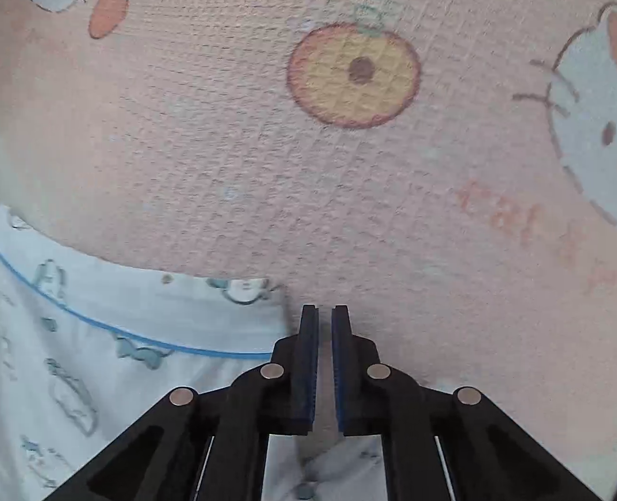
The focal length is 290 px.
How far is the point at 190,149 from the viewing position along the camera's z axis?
0.144 metres

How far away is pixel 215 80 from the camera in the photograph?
0.136 m

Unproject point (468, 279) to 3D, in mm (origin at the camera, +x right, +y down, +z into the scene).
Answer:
(84, 16, 138)

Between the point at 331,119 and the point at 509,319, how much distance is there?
0.148m

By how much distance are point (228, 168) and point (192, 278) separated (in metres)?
0.063

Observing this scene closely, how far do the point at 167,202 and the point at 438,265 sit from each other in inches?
5.85

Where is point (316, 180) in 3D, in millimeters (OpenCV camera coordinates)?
(4, -34, 139)

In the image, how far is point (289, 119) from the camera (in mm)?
137

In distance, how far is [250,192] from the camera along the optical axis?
0.468 feet

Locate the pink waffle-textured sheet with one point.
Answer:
[276, 167]

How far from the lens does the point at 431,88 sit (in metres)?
0.125

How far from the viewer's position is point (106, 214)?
15.5cm

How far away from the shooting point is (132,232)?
154 mm

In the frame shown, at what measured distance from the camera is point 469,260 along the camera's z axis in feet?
0.452
